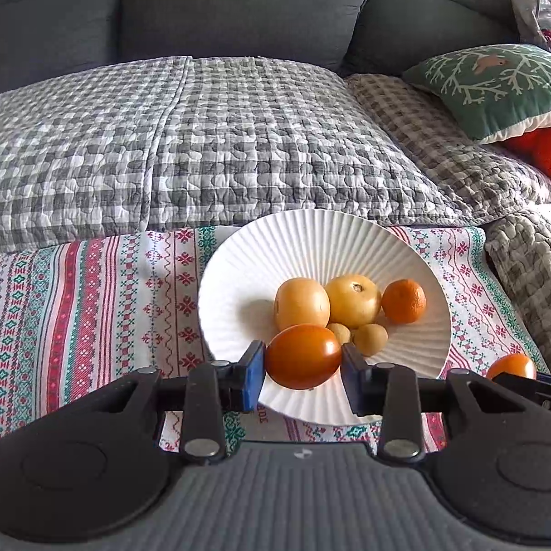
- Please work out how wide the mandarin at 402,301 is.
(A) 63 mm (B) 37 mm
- B
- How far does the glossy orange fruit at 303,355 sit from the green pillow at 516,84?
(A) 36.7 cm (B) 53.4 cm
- B
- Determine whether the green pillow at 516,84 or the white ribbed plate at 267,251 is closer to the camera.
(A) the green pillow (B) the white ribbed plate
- B
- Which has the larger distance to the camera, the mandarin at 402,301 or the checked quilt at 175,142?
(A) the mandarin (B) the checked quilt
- B
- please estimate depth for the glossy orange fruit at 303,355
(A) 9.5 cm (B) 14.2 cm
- B
